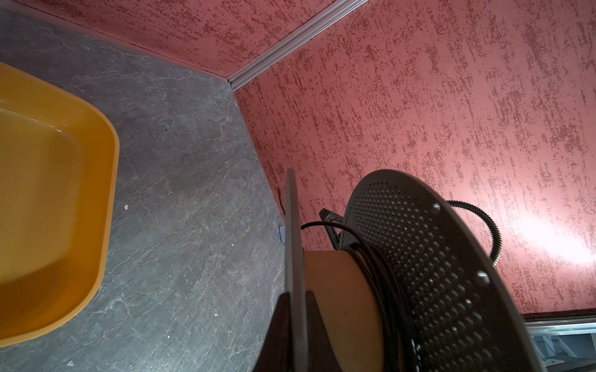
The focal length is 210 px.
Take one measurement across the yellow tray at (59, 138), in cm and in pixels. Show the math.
Actual span: about 24.1 cm
Edge pixels: (59, 89), (59, 326)
Span in pixels = 326 - 89 = 237 px
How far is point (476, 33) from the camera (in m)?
0.538
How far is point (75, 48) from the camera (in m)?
0.333
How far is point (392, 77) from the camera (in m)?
0.617
